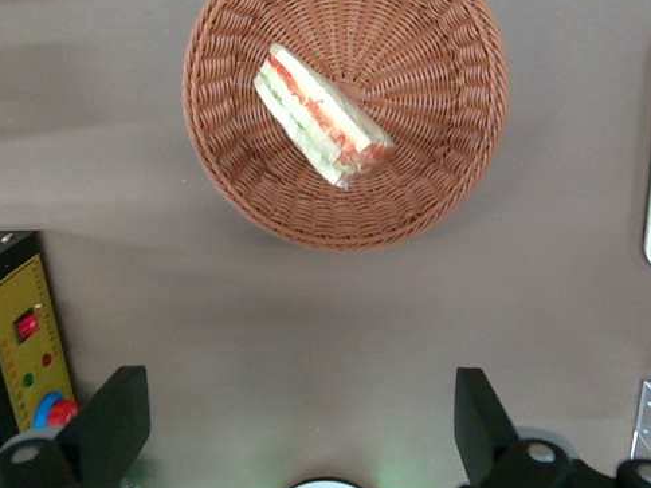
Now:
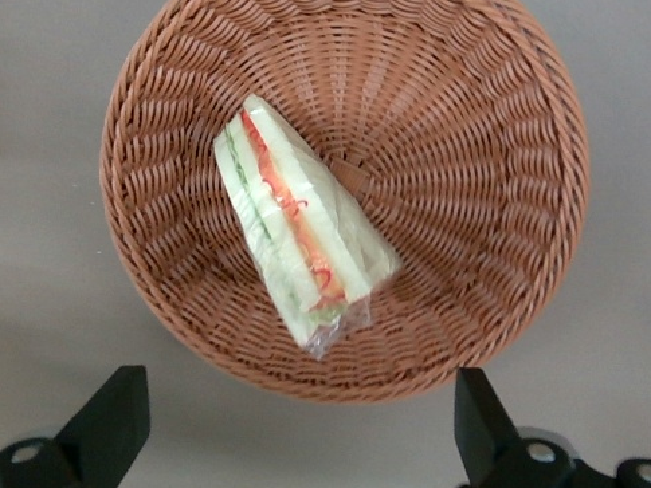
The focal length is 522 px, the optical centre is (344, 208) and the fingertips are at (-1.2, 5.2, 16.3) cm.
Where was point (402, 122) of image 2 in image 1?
[376, 45]
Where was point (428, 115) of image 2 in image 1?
[394, 37]
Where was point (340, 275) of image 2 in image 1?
[351, 138]
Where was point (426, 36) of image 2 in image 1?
out of view
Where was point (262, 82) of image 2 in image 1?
[278, 35]
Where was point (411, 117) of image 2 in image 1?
[382, 40]
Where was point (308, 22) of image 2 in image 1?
out of view
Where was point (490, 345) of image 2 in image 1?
[463, 188]
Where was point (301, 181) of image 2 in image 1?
[317, 88]
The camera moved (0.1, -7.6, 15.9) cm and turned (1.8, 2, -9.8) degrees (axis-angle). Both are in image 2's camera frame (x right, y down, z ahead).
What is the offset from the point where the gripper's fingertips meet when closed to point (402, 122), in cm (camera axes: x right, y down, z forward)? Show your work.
Match in image 1: (376, 45)
Lens distortion: small
Corrected for the turn = (376, 45) rotated by (-1.8, -2, 9.8) degrees = (383, 69)
Parallax in y = 69 - 122 = -53 px
Pixels from centre = 69 - 208 = -139 px
Depth = (focal length * move down - pixels from centre * move ahead) / parallax = (522 * (-7.6) - (-139) * 15.9) / (-53) = (-3967.2 - (-2210.1)) / (-53) = -1757.1 / (-53) = 33.2 cm
Right of the camera = (x - centre x) * depth / focal length = (402 - 344) * 33.2 / 522 = 3.7 cm
Down from the camera = (y - centre y) * depth / focal length = (122 - 208) * 33.2 / 522 = -5.5 cm
From the fingertips = (right, down, depth) - fingertips = (3.7, -5.5, 33.2) - (-1.2, 5.2, 16.3) = (4.9, -10.7, 16.9) cm
Between the fingers? no
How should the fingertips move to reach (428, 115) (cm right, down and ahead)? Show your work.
Match in image 1: (394, 37)
Lens distortion: small
Corrected for the turn = (394, 37) rotated by (-1.8, -2, 9.8) degrees = (402, 65)
Parallax in y = 65 - 115 = -50 px
Pixels from centre = 65 - 208 = -143 px
Depth = (focal length * move down - pixels from centre * move ahead) / parallax = (522 * (-7.6) - (-143) * 15.9) / (-50) = (-3967.2 - (-2273.7)) / (-50) = -1693.5 / (-50) = 33.9 cm
Right of the camera = (x - centre x) * depth / focal length = (428 - 344) * 33.9 / 522 = 5.5 cm
Down from the camera = (y - centre y) * depth / focal length = (115 - 208) * 33.9 / 522 = -6.0 cm
From the fingertips = (right, down, depth) - fingertips = (5.5, -6.0, 33.9) - (-1.2, 5.2, 16.3) = (6.7, -11.2, 17.6) cm
Between the fingers? no
